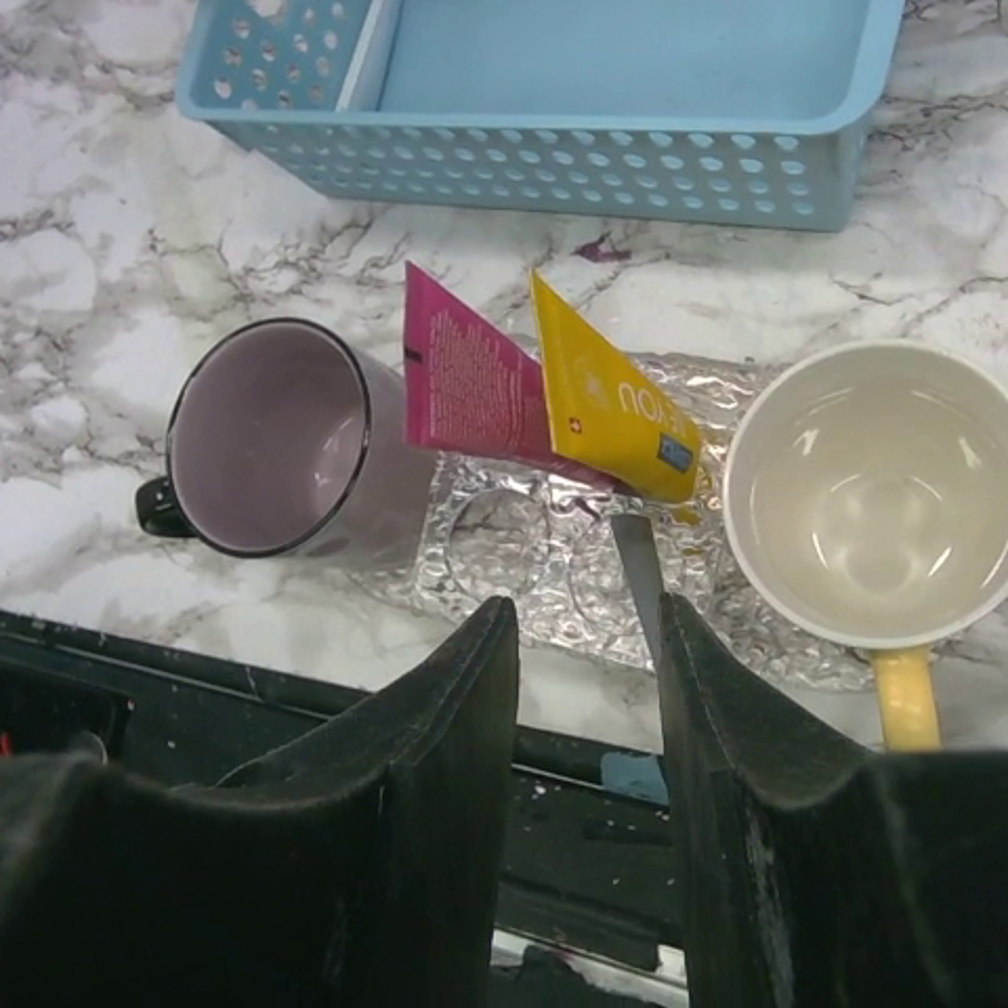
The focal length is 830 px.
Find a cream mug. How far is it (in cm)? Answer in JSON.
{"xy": [887, 473], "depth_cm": 29.8}
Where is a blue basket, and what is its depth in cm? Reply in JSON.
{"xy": [754, 95], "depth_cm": 35.4}
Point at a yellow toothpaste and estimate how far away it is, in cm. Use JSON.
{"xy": [616, 425], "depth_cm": 21.4}
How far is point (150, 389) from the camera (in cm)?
43.8
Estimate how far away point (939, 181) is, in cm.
32.5
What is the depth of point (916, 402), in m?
0.231
